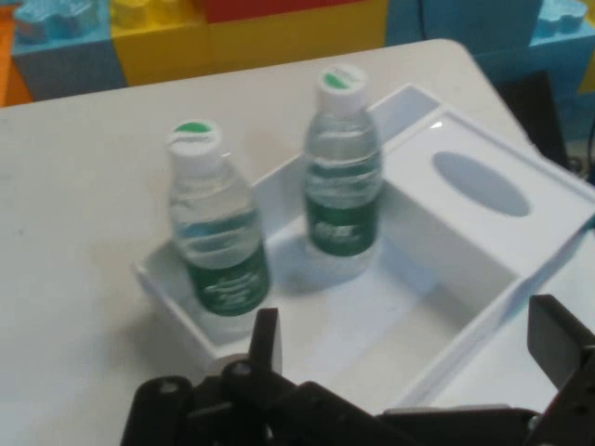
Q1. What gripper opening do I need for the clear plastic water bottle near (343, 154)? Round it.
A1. 5cm

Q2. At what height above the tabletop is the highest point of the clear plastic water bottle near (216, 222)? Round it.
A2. 19cm

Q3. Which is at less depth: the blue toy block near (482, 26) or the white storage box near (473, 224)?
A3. the white storage box

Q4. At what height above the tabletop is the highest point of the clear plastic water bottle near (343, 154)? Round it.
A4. 19cm

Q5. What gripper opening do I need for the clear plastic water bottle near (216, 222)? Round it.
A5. 6cm

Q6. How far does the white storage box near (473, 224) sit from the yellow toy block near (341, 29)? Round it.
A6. 63cm

